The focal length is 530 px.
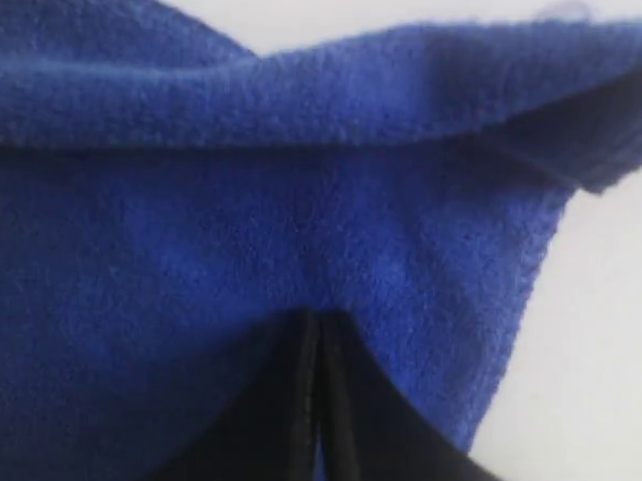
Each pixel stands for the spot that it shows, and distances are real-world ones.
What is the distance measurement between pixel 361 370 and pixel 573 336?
4.9 cm

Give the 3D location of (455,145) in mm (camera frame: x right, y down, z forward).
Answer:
(27, -19, 105)

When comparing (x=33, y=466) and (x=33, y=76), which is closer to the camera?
(x=33, y=76)

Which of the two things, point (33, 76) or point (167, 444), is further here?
point (167, 444)

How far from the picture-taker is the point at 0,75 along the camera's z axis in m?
0.094

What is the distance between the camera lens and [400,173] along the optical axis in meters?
0.107

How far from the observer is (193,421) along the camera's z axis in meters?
0.121

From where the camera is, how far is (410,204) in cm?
10.9

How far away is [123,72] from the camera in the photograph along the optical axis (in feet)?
0.319

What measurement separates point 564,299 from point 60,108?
4.04 inches

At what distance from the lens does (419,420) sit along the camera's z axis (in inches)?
3.09

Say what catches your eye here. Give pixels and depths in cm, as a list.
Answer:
- towel [242, 224]: 11.0 cm

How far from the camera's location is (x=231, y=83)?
0.097m

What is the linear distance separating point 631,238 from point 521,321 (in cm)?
2.6

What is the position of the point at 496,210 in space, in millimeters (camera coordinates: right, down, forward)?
(35, -6, 107)

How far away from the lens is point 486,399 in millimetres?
116

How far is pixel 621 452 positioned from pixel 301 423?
0.277 ft
